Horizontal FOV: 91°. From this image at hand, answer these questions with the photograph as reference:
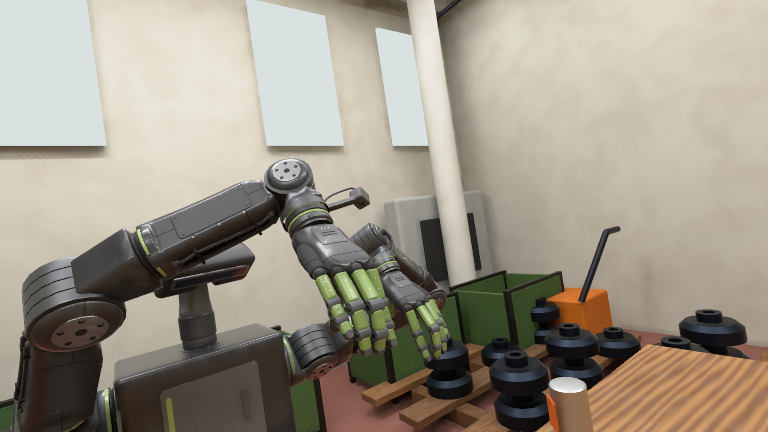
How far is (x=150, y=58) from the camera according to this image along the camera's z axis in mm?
2900

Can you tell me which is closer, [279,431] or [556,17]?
[279,431]

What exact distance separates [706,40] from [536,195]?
179.5cm

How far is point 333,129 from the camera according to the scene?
368.0 cm

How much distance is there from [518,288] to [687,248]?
1393 mm

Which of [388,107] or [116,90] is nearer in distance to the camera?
[116,90]

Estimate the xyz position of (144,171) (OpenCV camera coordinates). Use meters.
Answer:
(-1.772, -0.329, 2.801)

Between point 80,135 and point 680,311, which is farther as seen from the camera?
point 680,311

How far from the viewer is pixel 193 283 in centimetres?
67.7

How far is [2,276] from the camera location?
2.314 meters

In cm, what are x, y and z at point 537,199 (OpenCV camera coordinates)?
(162.2, -17.4, 400.2)

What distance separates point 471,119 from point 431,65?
1.035 m

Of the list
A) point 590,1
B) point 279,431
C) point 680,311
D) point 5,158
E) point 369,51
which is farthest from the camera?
point 369,51

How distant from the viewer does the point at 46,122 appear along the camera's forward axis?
244.6 cm

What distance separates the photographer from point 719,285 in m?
2.871

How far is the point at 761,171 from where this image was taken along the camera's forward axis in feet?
8.599

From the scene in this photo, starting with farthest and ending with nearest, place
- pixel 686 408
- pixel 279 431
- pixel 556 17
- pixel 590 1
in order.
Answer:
pixel 556 17
pixel 590 1
pixel 686 408
pixel 279 431

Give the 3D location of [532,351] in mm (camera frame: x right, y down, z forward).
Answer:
(1124, 1026, 2867)

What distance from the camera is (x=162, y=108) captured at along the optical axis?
291.3 cm

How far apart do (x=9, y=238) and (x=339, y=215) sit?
2332 millimetres

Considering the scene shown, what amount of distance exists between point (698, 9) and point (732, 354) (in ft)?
7.950

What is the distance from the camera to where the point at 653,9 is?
301.4 centimetres

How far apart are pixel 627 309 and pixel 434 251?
1.802 meters
